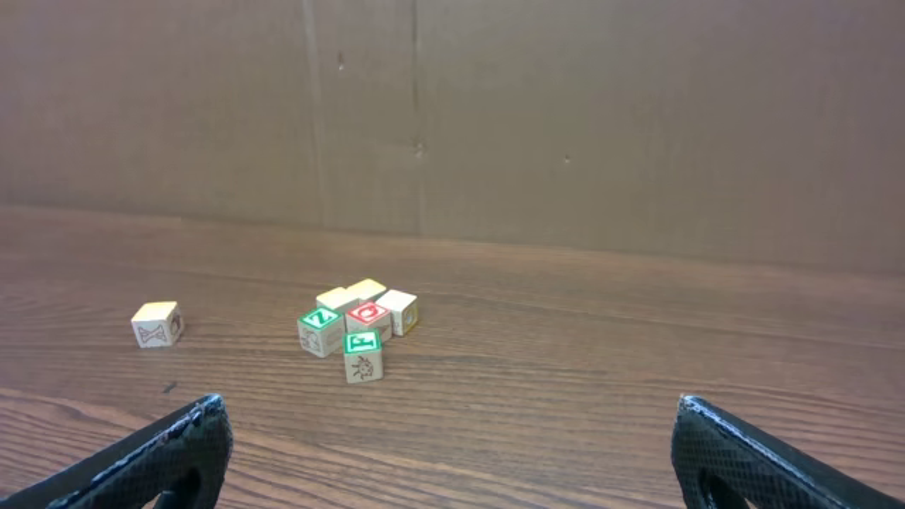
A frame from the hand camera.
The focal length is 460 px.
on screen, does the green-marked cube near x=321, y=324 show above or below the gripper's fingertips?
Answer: above
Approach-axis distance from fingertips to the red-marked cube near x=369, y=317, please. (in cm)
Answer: approximately 28.1 centimetres
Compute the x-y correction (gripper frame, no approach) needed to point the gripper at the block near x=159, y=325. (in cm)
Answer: left 26.6 centimetres and down 16.2 centimetres
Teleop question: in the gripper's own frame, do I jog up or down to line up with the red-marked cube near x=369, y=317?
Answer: down
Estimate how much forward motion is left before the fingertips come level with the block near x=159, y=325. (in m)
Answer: approximately 0.276 metres
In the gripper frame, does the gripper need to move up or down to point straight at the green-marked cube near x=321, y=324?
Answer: down
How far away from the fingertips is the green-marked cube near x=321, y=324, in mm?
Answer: approximately 330 millimetres
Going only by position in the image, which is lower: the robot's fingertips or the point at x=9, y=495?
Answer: the point at x=9, y=495
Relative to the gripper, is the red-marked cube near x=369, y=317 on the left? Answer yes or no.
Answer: yes
